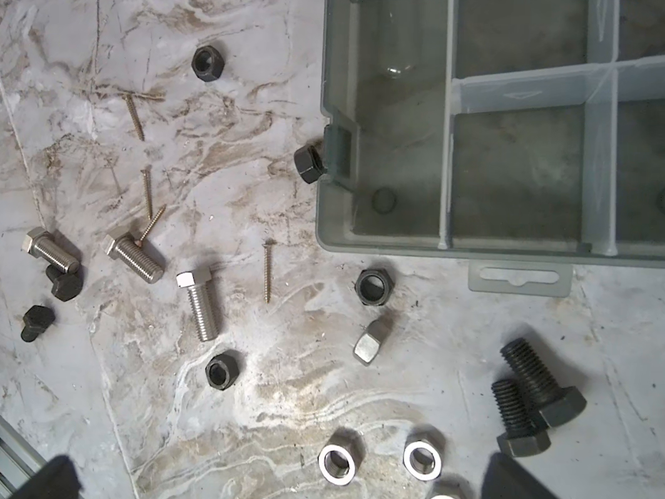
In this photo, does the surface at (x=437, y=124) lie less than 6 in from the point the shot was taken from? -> Nope.
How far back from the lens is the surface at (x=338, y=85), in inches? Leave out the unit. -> 9.7
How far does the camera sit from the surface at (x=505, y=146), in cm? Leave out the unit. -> 24.7
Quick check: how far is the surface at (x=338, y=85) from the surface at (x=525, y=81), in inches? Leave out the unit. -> 3.9
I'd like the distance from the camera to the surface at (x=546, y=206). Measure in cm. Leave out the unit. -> 24.2
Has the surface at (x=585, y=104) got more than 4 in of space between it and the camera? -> Yep.
